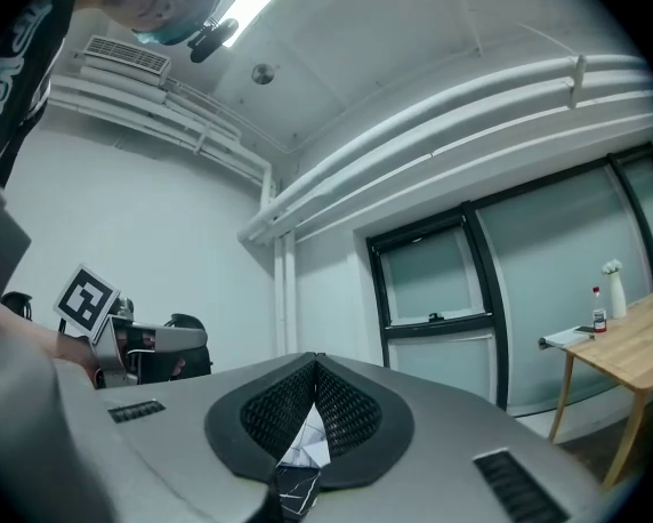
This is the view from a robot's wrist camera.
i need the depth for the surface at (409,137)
The distance between the lens and the surface at (409,137) is 0.88 m.

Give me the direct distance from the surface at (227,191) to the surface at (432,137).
From the surface at (227,191) to the surface at (432,137) it is 2.03 m.

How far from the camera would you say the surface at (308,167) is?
The camera is separated from the surface at (308,167) by 1.87 m.

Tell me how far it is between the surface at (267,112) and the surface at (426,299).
The Euclidean distance from the surface at (267,112) to the surface at (426,299) measures 2.51 m.

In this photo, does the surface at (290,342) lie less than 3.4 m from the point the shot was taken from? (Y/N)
Y

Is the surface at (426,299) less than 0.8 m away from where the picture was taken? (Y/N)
N

